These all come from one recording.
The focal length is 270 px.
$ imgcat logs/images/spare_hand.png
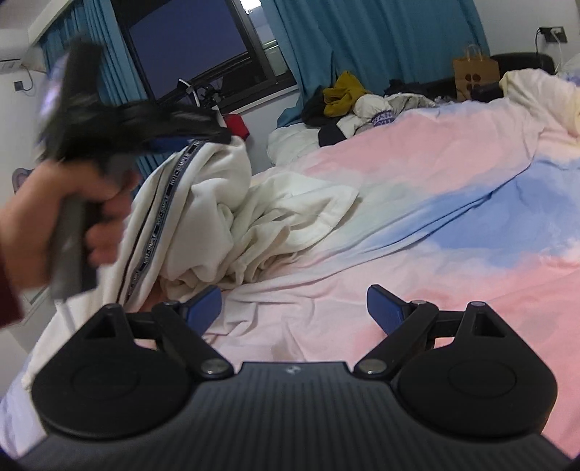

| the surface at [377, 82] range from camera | 1.42 m. |
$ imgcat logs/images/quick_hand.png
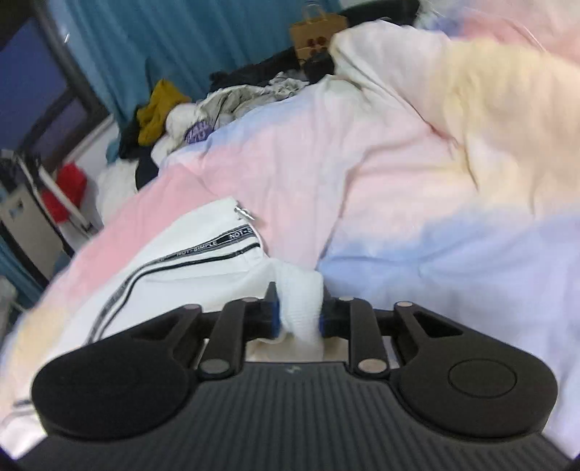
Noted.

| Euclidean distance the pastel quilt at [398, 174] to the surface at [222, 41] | 1.40 m. |
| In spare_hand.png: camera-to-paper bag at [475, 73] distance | 1.06 m. |
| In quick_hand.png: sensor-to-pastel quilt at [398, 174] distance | 0.25 m. |
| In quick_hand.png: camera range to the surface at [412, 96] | 0.31 m. |
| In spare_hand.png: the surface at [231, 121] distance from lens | 1.55 m. |
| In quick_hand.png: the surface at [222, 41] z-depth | 1.16 m. |
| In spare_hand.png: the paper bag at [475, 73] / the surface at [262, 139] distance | 1.38 m. |
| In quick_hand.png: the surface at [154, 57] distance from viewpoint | 1.05 m. |
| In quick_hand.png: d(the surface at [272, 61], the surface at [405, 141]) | 1.26 m. |
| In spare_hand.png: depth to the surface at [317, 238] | 0.34 m. |
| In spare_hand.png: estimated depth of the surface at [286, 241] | 0.33 m. |
